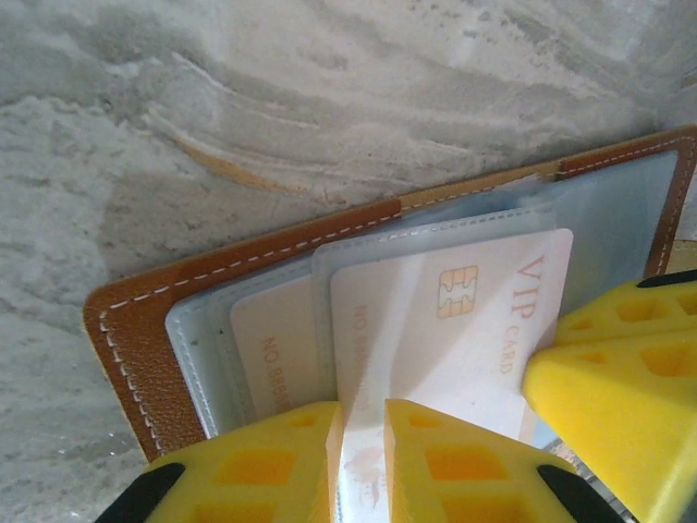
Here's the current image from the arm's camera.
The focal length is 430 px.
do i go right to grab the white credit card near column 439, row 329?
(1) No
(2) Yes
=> 2
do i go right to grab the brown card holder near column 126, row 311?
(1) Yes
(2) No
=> 2
